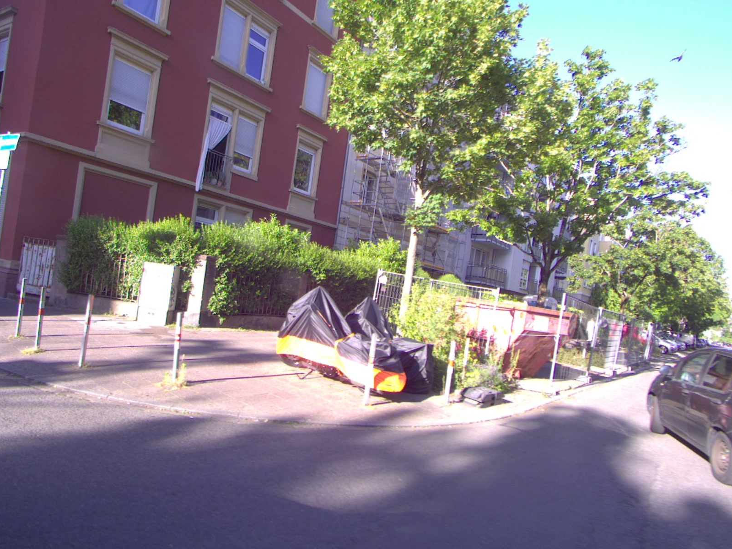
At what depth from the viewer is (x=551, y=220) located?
17.0 metres

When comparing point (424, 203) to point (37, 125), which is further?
point (37, 125)

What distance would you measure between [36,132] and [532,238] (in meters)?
15.9

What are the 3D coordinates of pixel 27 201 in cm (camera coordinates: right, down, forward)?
(-854, -178, 1104)

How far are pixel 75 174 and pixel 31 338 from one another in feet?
20.4

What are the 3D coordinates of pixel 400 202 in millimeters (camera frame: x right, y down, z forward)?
(1549, -3196, 21085)

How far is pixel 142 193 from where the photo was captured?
43.8 ft

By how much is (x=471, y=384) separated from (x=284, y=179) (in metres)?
11.9

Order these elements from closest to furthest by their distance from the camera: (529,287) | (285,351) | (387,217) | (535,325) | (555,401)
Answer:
(285,351) < (555,401) < (535,325) < (387,217) < (529,287)

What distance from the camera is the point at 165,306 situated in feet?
32.6

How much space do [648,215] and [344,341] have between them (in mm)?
31030

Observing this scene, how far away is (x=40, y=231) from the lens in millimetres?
11303

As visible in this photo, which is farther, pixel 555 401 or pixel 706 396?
pixel 555 401

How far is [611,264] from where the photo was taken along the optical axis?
3171 centimetres

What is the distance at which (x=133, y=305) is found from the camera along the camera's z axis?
10409 mm

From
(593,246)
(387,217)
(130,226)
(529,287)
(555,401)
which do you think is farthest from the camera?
(593,246)

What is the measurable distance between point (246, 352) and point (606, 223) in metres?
14.0

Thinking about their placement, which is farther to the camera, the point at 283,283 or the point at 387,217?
the point at 387,217

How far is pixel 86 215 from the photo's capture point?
12169mm

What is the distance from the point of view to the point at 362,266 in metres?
14.8

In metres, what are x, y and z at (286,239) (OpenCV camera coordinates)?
(-2.33, -0.99, 13.14)

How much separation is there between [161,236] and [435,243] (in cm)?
1930

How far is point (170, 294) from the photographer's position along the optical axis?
32.6ft
